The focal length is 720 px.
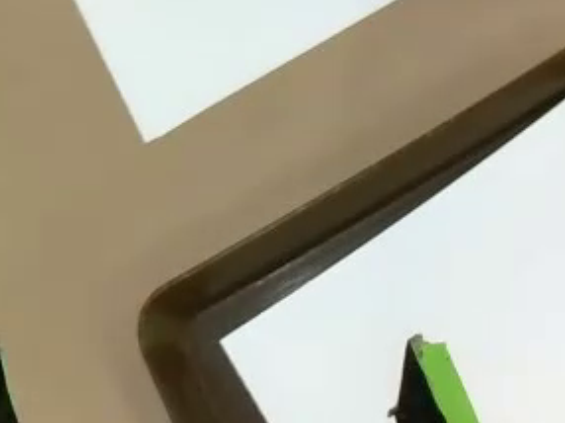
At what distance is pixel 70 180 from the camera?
1.637 ft

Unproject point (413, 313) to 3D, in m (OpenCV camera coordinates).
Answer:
(0.079, 0.061, 0.422)

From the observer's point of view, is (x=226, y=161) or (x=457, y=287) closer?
(x=457, y=287)

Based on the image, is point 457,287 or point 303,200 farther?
point 303,200

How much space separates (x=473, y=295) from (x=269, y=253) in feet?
0.415

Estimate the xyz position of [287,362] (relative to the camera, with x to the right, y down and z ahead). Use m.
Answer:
(0.004, 0.091, 0.426)

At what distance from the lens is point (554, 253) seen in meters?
0.416

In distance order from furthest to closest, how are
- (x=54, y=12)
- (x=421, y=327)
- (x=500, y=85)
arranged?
(x=54, y=12), (x=500, y=85), (x=421, y=327)

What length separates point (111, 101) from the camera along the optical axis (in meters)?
0.513

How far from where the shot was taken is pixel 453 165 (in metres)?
0.444

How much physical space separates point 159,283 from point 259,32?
7.66 inches

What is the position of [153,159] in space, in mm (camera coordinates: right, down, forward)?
(-90, -36, 492)

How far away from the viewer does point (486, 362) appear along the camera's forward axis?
403mm

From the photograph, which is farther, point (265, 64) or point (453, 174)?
point (265, 64)

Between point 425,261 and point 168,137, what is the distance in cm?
19.8

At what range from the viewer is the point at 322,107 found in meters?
0.480

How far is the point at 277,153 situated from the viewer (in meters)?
0.476

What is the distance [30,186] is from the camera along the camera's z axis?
504 mm

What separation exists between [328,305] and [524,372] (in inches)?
4.94

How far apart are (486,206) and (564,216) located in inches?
1.96

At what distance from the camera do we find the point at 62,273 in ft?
1.564

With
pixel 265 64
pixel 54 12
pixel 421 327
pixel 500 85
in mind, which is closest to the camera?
pixel 421 327

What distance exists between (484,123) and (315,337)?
0.557 ft
